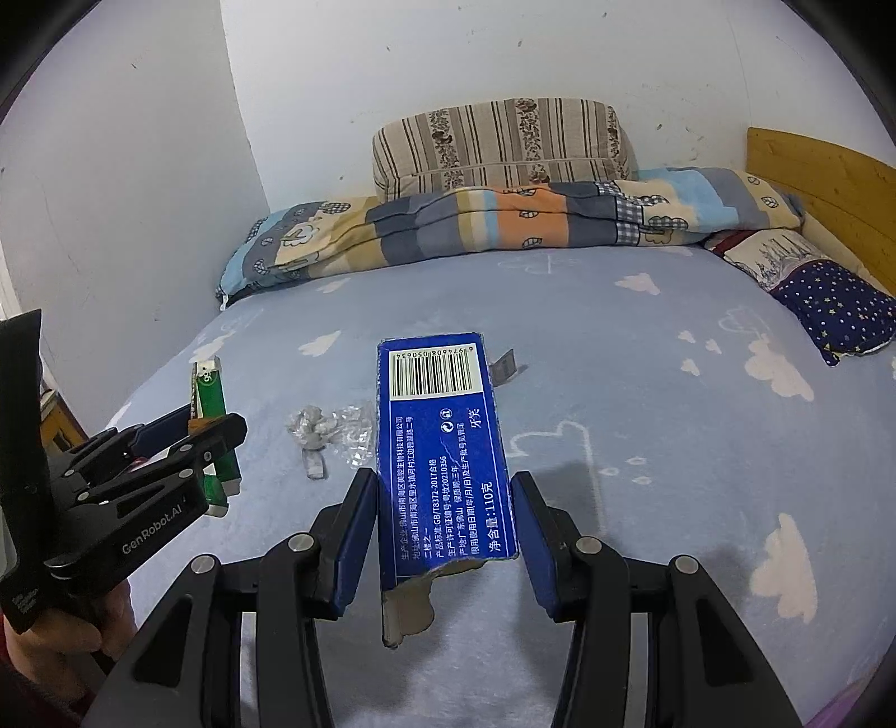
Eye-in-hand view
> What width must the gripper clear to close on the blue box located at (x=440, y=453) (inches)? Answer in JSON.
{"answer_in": 1.7}
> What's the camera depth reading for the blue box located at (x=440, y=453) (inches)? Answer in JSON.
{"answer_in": 4.5}
